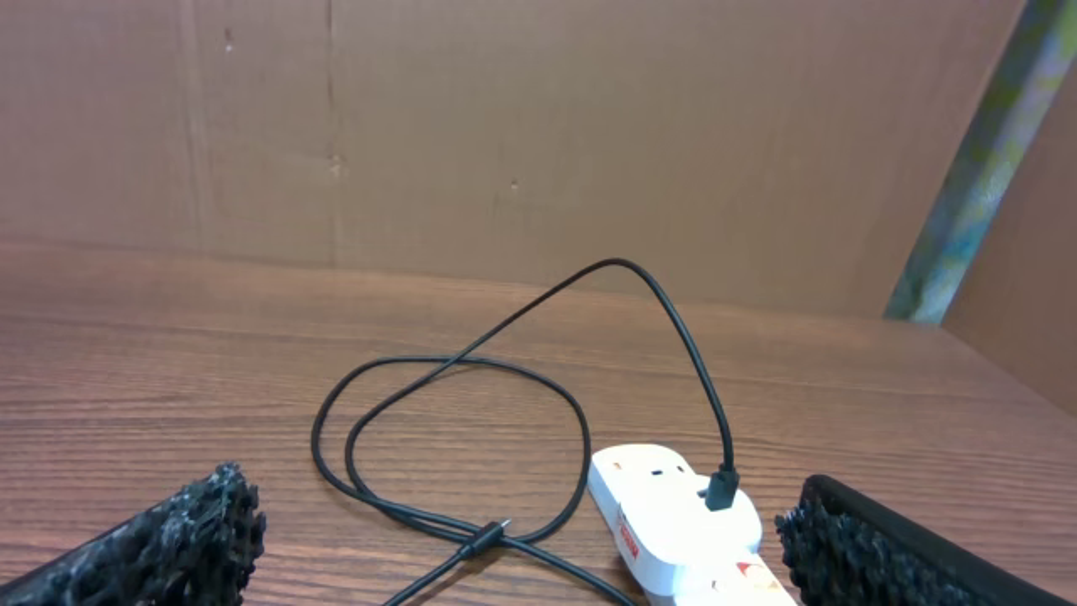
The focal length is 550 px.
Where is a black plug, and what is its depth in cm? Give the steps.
Location: (724, 478)
Edge pixels: (716, 510), (728, 468)
Size in the image = √((728 - 716)² + (510 - 468)²) = 44 px
True size ≈ 2.2 cm
Distance from the camera = focal length × true size / size in the image = 550 × 2.2 / 44 = 27.5 cm
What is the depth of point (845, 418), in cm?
45.6
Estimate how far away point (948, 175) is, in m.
0.596
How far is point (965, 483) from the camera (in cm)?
39.4
